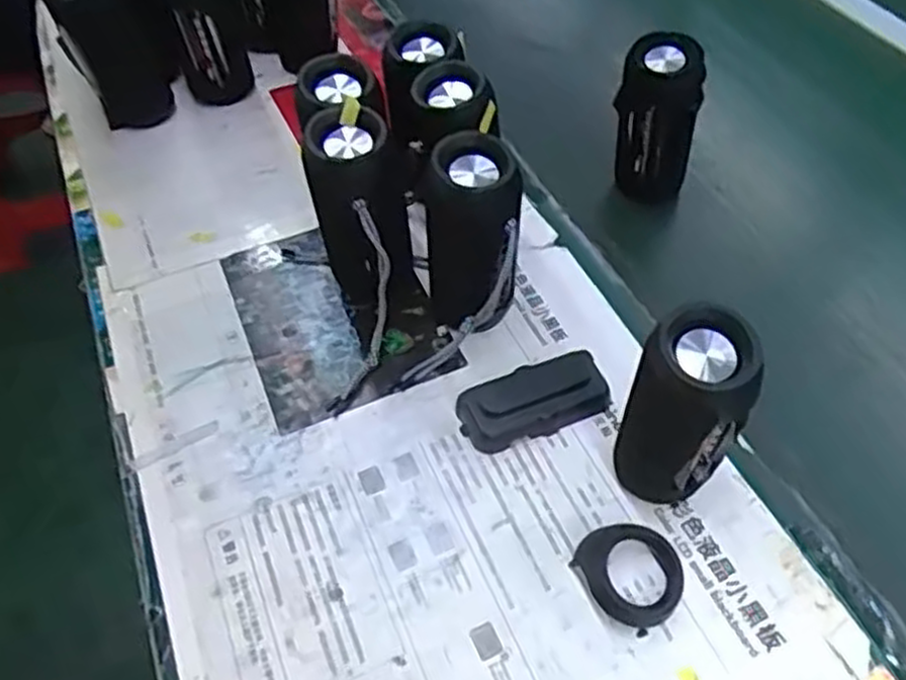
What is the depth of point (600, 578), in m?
0.473
